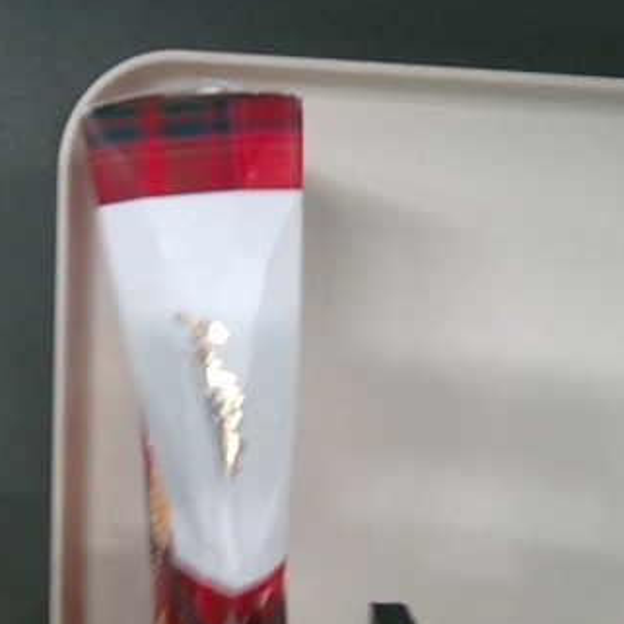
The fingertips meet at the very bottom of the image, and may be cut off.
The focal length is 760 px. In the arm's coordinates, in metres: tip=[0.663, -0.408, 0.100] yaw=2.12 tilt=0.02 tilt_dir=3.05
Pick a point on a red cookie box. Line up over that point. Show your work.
Red cookie box: at (199, 387)
Spot straight below the gripper: (161, 618)
Offset right in the image ≈ 0.010 m
Offset up in the image ≈ 0.054 m
Image right, in the arm's axes = (cos(yaw), sin(yaw)) = (cos(2.12), sin(2.12)) = (-0.522, 0.853)
Image up, in the arm's axes = (-sin(yaw), cos(yaw)) = (-0.853, -0.522)
Move = offset right × image right + offset up × image up = 0.010 × (-0.522, 0.853) + 0.054 × (-0.853, -0.522) = (-0.051, -0.020) m
Goal = tip + move = (0.663, -0.408) + (-0.051, -0.020) = (0.612, -0.428) m
Length of the move = √((-0.051)² + (-0.020)²) = 0.055 m
Already lined up (within 0.02 m)? 0.055 ≥ 0.02, so no
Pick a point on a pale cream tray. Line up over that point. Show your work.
Pale cream tray: at (564, 387)
Spot straight below the gripper: (161, 618)
Offset right in the image ≈ 0.128 m
Offset up in the image ≈ 0.035 m
Image right, in the arm's axes = (cos(yaw), sin(yaw)) = (cos(2.12), sin(2.12)) = (-0.522, 0.853)
Image up, in the arm's axes = (-sin(yaw), cos(yaw)) = (-0.853, -0.522)
Move = offset right × image right + offset up × image up = 0.128 × (-0.522, 0.853) + 0.035 × (-0.853, -0.522) = (-0.097, 0.091) m
Goal = tip + move = (0.663, -0.408) + (-0.097, 0.091) = (0.566, -0.317) m
Length of the move = √((-0.097)² + 0.091²) = 0.133 m
Already lined up (within 0.02 m)? 0.133 ≥ 0.02, so no
